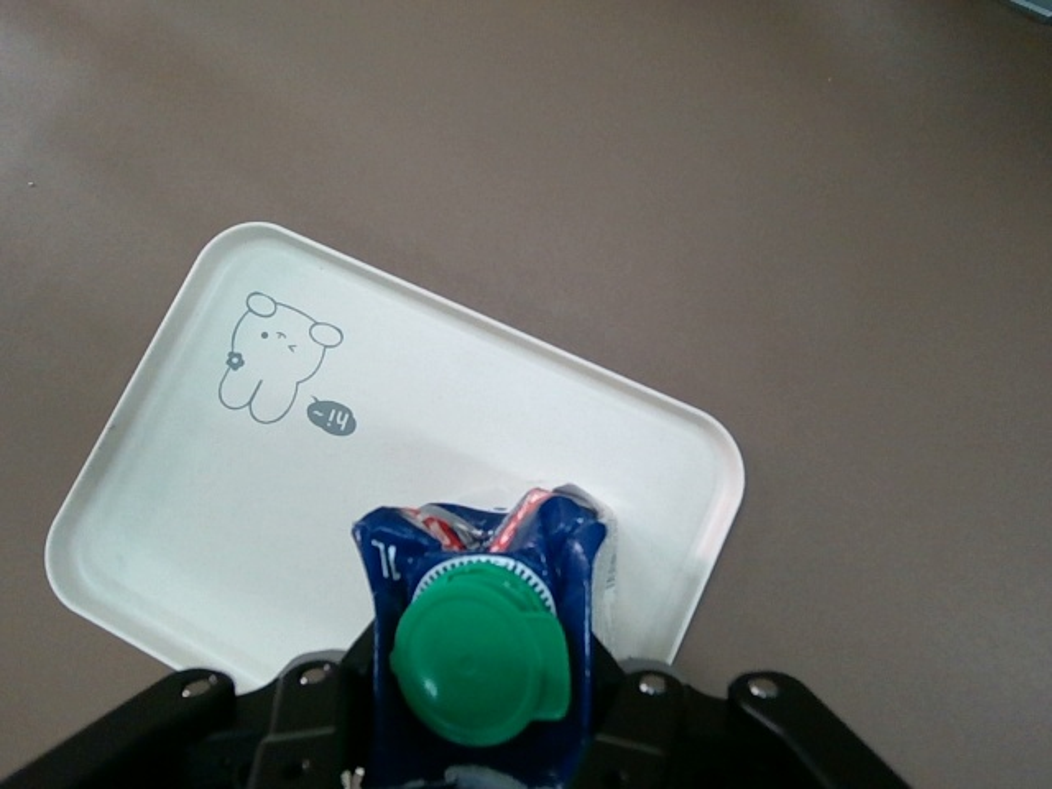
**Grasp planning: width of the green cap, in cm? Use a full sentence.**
For the green cap, the width is 3.2 cm.

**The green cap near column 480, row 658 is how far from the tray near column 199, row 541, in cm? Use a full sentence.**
distance from the tray near column 199, row 541 to the green cap near column 480, row 658 is roughly 27.0 cm

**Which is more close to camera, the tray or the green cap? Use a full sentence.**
Between the tray and the green cap, the one that comes first in depth is the green cap.

